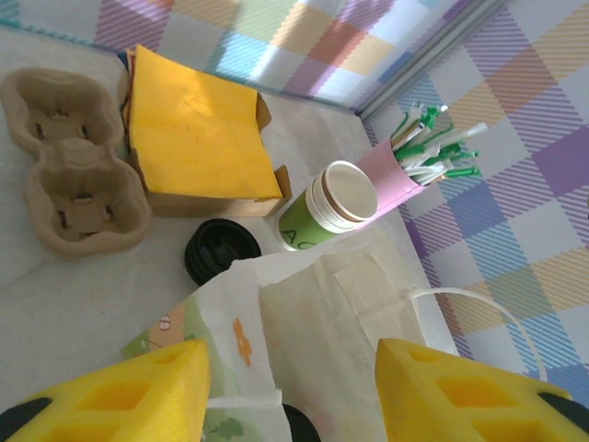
Q: How deep is the brown moulded-pulp cup carrier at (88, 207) relative to the fingertips, in the gripper's pointing direction? No need to be exact.
A: about 11 in
Q: Tell me which way, left or right, the TCP should go for the brown moulded-pulp cup carrier.
A: left
